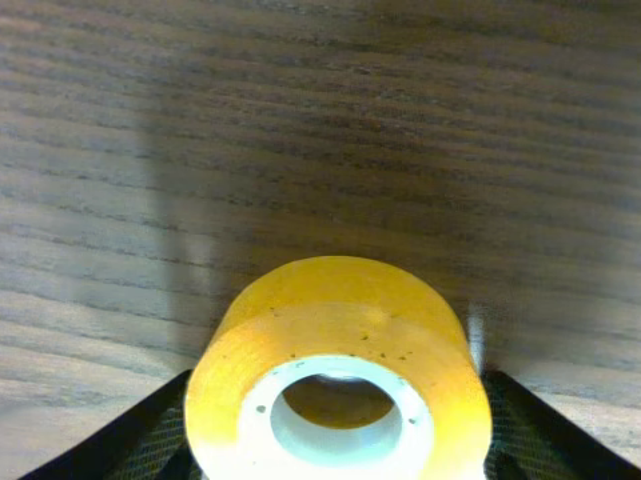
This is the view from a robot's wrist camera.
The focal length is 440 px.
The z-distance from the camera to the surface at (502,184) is 8 cm.
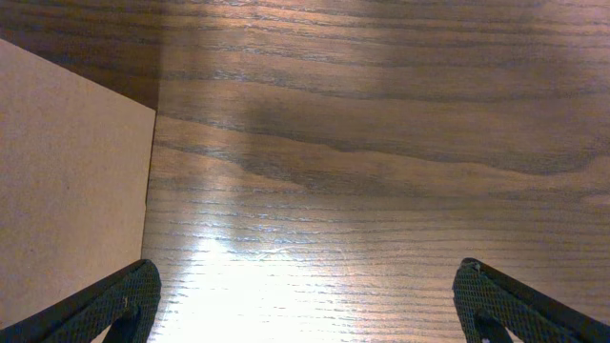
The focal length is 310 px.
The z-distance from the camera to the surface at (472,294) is 8 cm.
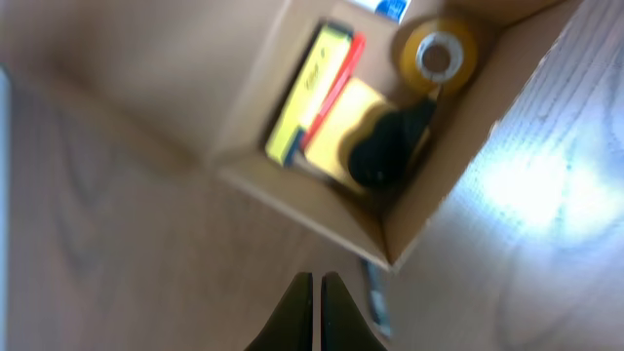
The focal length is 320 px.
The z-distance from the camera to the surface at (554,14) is 20 cm.
